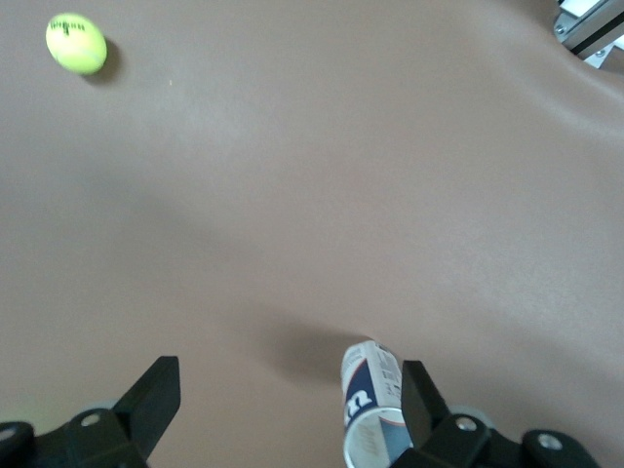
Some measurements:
- axial distance tip to the can: 173 millimeters.
- left-right and up-down from the gripper axis to the can: Right: 58 millimeters; down: 115 millimeters.
